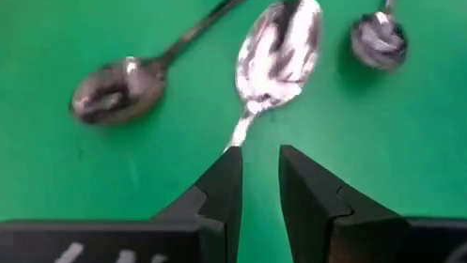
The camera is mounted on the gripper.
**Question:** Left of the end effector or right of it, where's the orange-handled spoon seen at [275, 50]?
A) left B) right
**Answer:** B

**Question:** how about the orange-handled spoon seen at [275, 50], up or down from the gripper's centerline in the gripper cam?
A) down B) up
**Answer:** B

